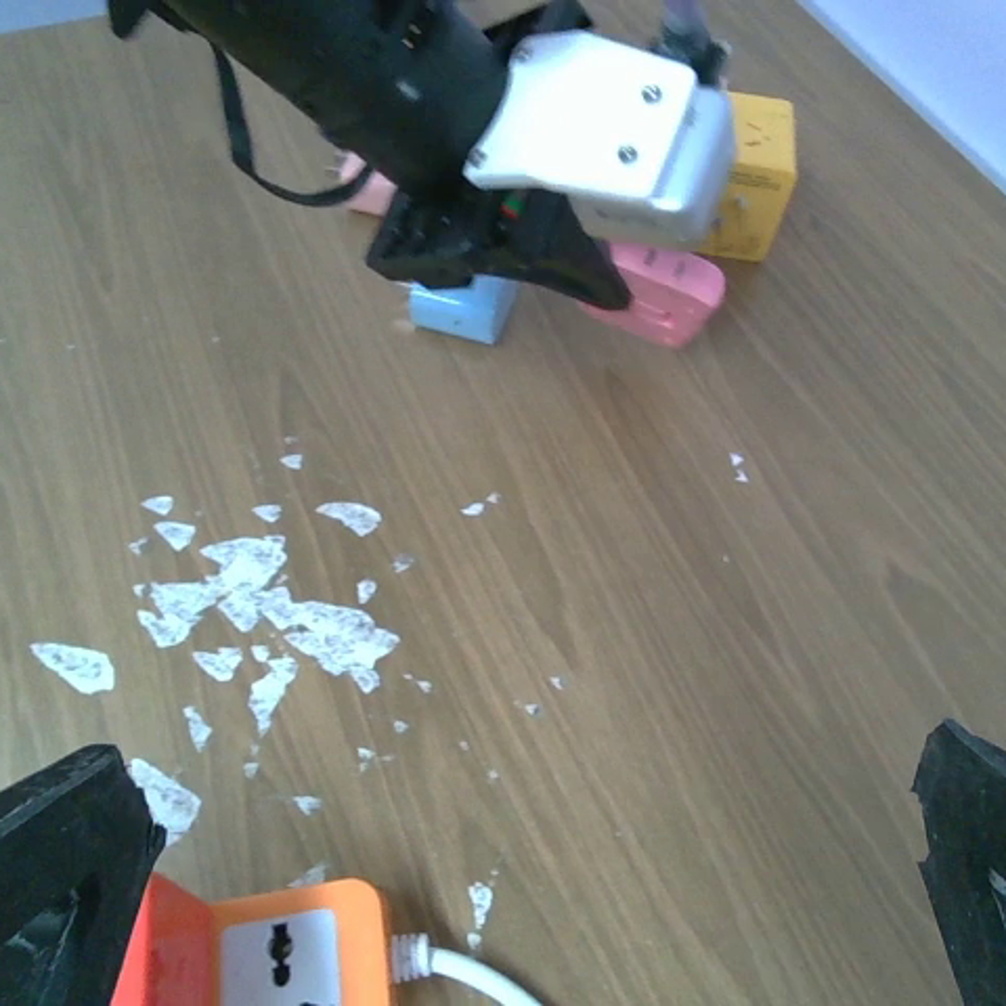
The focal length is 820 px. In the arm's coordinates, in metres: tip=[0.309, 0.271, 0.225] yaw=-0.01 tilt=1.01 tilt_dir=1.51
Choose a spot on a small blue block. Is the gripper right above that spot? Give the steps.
Small blue block: at (466, 313)
Where the gripper would land: (486, 932)
Gap right in the image: about -0.016 m
Gap up in the image: about 0.257 m
Image right, in the arm's axes = (cos(yaw), sin(yaw)) = (cos(-0.01), sin(-0.01)) = (1.000, -0.010)
Image up, in the arm's axes = (-sin(yaw), cos(yaw)) = (0.010, 1.000)
Move = gap right * image right + gap up * image up = -0.016 * (1.000, -0.010) + 0.257 * (0.010, 1.000) = (-0.013, 0.257) m
Goal = tip + move = (0.309, 0.271) + (-0.013, 0.257) = (0.296, 0.528) m
Length of the move = sqrt((-0.013)^2 + 0.257^2) = 0.257 m
Lined up (within 0.02 m)? 0.257 >= 0.02, so no
